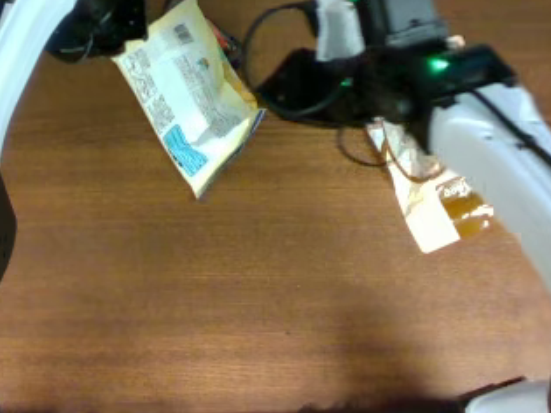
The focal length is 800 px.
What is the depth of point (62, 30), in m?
0.78
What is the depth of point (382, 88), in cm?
62.0
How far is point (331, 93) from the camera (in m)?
0.72
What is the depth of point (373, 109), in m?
0.69
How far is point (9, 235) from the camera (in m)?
0.56
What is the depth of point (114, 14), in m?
0.75
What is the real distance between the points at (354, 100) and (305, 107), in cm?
4.5
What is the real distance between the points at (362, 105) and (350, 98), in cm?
1.3
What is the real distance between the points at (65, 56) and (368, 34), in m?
0.30
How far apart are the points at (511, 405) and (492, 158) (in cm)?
21.2
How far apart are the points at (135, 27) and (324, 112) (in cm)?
19.6
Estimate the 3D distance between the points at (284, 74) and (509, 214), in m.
0.30
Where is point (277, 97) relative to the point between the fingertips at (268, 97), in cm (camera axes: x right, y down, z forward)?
0.9, 0.0, 0.2
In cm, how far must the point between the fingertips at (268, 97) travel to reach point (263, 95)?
1.5
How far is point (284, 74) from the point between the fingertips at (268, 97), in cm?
5.5
